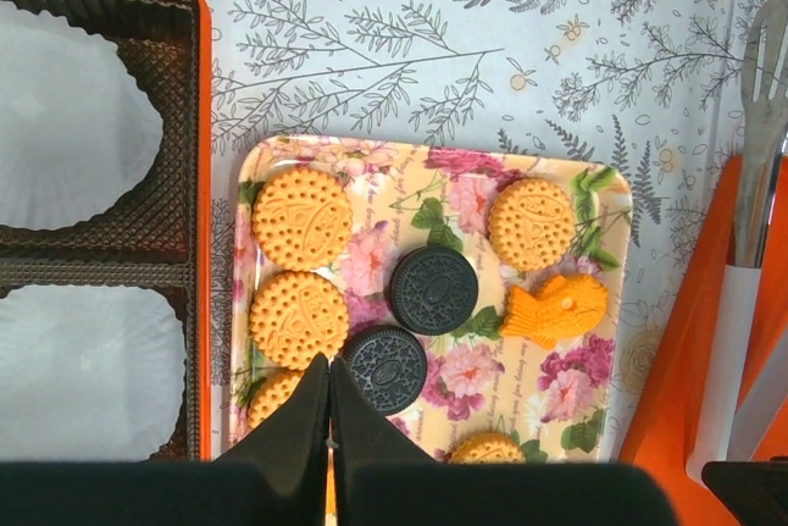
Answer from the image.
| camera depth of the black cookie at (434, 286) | 26.3cm |
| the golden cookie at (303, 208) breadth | 4.6cm |
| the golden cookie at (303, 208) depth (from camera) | 24.4cm |
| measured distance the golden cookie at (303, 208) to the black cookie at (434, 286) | 7.6cm |
